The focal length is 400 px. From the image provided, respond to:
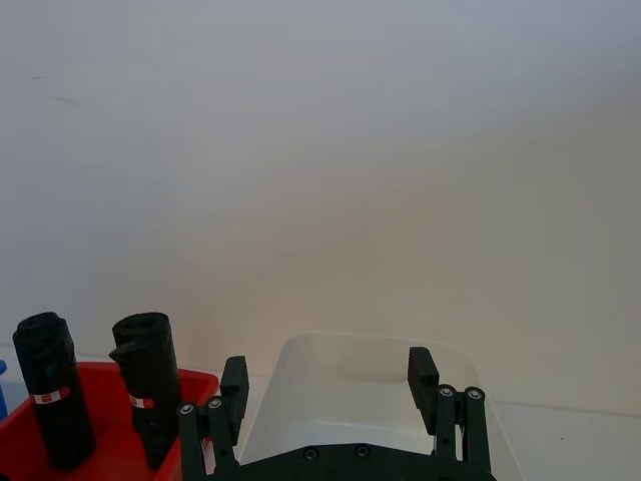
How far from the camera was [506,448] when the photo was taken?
11.50 inches

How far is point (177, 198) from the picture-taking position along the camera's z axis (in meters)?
0.467

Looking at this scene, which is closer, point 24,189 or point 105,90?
point 105,90

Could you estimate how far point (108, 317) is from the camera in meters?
0.537

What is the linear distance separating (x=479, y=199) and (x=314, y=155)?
0.182 metres

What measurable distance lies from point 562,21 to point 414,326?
34.4 cm

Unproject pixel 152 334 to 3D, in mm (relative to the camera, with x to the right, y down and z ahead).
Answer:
(-144, 81, 341)

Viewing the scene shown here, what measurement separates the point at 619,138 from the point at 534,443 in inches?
13.19

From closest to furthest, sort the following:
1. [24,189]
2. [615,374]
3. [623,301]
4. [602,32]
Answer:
1. [602,32]
2. [623,301]
3. [615,374]
4. [24,189]

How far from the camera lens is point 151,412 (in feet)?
1.182

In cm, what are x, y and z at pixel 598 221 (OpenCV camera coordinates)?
(29.2, -2.0, 40.8)

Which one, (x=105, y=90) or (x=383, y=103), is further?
(x=105, y=90)

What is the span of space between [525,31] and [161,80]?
0.370m

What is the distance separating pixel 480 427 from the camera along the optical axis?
13.0 cm

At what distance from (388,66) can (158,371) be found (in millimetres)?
362

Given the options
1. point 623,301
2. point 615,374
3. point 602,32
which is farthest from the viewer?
point 615,374

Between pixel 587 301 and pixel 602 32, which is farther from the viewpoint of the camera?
pixel 587 301

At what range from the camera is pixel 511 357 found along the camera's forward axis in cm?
47.3

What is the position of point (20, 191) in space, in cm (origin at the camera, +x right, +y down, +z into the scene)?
(-37.7, -6.2, 49.3)

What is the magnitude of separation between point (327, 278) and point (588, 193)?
11.48 inches

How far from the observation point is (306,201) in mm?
447

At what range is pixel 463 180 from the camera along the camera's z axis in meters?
0.415

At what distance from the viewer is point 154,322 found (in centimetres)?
35.3
